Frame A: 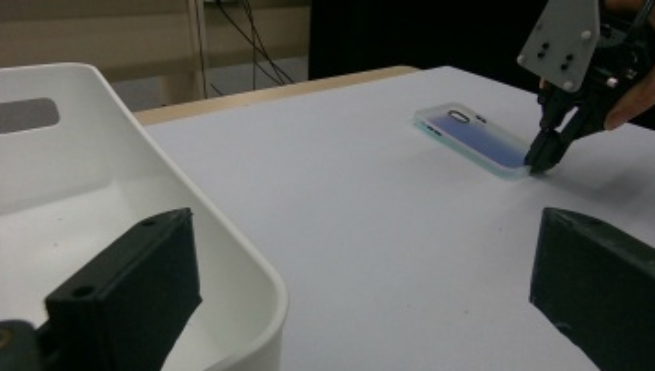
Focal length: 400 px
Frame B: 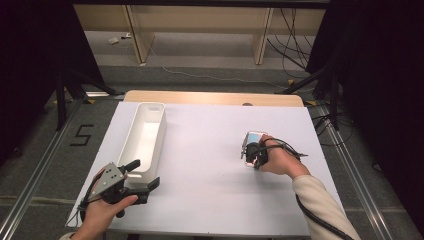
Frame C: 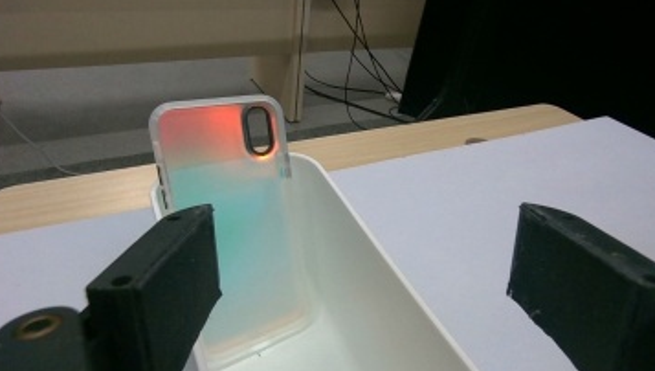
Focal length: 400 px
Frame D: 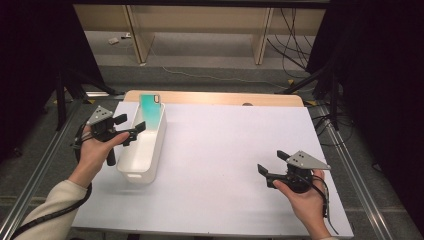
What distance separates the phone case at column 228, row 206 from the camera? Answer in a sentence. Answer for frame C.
The depth is 24.1 centimeters.
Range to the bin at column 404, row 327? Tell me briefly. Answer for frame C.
Depth: 17.8 centimeters.
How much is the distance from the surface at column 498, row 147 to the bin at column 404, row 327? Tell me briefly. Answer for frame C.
Roughly 39.5 centimeters.
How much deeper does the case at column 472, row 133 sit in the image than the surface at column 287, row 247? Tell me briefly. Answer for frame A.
By about 17.3 centimeters.
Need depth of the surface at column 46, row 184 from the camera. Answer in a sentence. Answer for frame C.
I'd say 39.5 centimeters.
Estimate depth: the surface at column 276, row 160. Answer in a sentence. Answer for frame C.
The surface at column 276, row 160 sits about 24.4 centimeters away.
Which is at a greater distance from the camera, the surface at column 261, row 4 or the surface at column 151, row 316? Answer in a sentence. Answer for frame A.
I'd go with the surface at column 261, row 4.
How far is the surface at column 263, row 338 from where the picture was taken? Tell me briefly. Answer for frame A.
Close to 10.1 centimeters.
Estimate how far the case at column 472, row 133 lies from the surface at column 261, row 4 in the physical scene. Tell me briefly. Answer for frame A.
Looks like 151.5 centimeters.
